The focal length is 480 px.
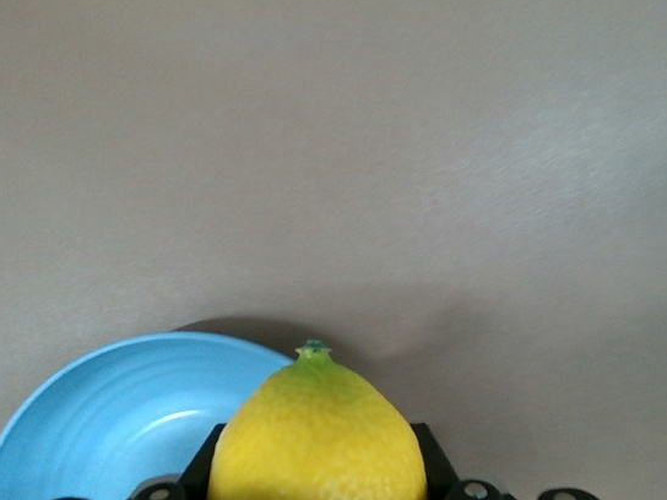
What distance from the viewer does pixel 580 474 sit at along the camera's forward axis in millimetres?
196

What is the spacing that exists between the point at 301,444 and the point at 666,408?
171mm

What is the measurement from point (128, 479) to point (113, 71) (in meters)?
0.193

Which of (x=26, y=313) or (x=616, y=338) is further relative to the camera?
(x=26, y=313)

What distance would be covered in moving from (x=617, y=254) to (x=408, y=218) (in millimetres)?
90

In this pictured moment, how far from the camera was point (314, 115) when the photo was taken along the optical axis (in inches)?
8.54

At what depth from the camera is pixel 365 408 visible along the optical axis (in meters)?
0.123

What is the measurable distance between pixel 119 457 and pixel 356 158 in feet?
0.580

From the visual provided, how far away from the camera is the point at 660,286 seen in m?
0.192

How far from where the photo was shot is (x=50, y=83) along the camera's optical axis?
237mm

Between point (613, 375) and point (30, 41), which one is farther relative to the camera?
point (30, 41)

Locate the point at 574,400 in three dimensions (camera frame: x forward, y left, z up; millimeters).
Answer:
(197, -104, -65)

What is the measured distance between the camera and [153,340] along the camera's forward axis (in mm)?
196

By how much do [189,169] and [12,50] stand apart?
108 millimetres

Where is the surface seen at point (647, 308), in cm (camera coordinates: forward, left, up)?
(19.3, -13.3, -2.5)

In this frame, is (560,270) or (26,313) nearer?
(560,270)

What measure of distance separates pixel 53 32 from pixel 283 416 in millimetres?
225

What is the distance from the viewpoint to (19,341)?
23.8 cm

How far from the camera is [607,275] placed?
0.642 feet

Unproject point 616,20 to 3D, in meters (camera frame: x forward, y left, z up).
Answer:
(0.197, -0.120, 0.097)

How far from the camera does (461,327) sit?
0.205 meters
